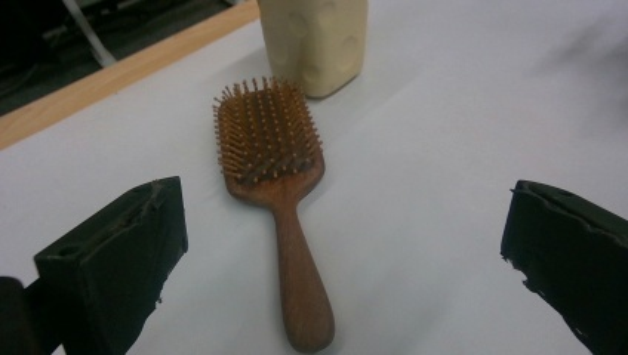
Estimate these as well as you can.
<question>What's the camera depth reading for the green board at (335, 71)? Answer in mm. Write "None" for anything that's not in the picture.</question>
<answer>None</answer>
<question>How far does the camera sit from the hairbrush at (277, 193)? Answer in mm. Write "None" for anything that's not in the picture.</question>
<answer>245 millimeters</answer>
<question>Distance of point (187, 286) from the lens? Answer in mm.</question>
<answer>223 millimeters</answer>
